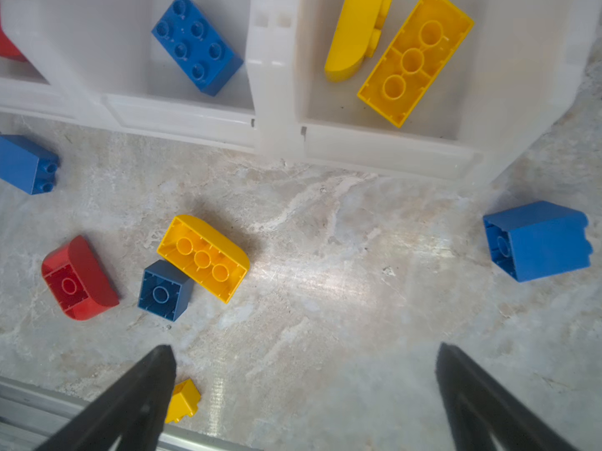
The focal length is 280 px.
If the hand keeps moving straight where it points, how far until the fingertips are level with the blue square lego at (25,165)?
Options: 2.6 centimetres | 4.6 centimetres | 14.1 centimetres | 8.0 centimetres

14.1 centimetres

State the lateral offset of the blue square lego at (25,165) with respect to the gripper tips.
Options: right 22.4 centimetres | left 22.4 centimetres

left 22.4 centimetres

